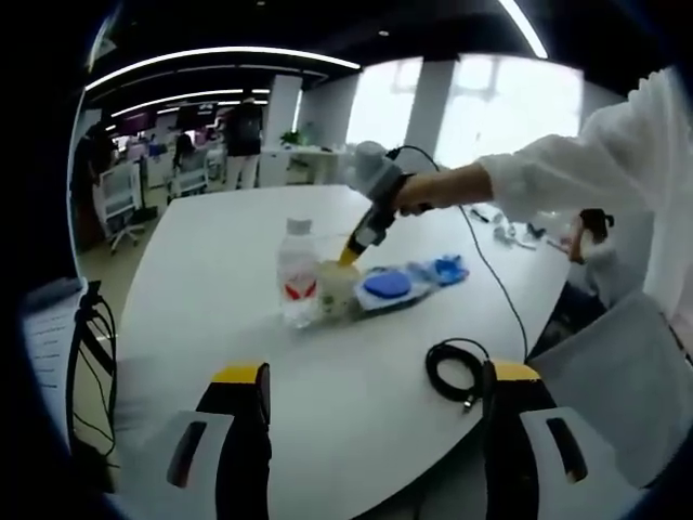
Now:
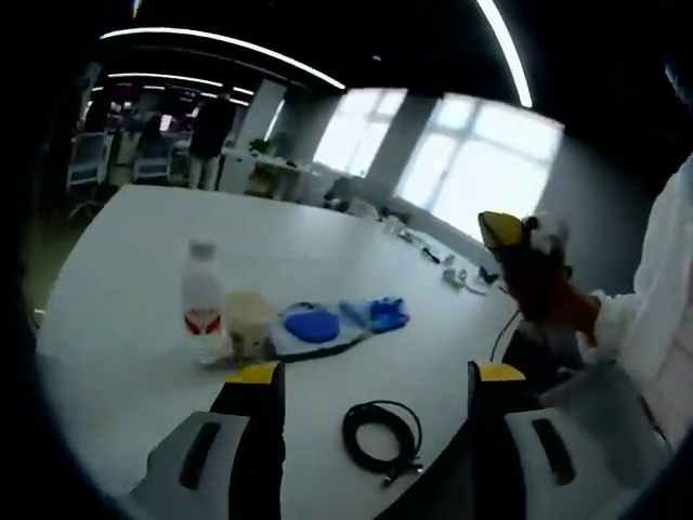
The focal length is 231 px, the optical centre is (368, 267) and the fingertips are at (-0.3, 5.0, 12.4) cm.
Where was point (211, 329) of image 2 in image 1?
[310, 293]
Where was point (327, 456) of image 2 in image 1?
[415, 388]
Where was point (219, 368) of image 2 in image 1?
[314, 330]
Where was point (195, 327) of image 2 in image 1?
[295, 293]
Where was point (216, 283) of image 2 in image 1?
[311, 253]
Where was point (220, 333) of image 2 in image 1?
[314, 297]
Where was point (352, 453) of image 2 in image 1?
[436, 384]
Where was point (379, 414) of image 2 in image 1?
[454, 351]
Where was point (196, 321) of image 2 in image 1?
[296, 287]
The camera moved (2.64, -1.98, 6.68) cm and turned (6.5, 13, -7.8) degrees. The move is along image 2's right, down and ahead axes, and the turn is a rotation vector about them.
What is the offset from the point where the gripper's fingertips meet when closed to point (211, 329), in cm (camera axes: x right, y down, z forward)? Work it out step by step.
Same point in image 1: (310, 293)
Lens distortion: too large to triangulate
Estimated depth ≈ 22.1 cm
Right of the camera ≈ -18.7 cm
Down from the camera ≈ 7.4 cm
Offset = (right, down, depth) − fingertips = (-18.7, 7.4, 22.1) − (-0.3, 5.0, 12.4) = (-18.4, 2.4, 9.7) cm
Would the fingertips close on that exact spot? no
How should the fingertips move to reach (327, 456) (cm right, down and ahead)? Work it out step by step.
Same point in image 1: (415, 388)
Lens distortion: too large to triangulate
Estimated depth ≈ 20.5 cm
Right of the camera ≈ -5.0 cm
Down from the camera ≈ 22.7 cm
Offset = (right, down, depth) − fingertips = (-5.0, 22.7, 20.5) − (-0.3, 5.0, 12.4) = (-4.7, 17.7, 8.1) cm
Would the fingertips close on that exact spot? no
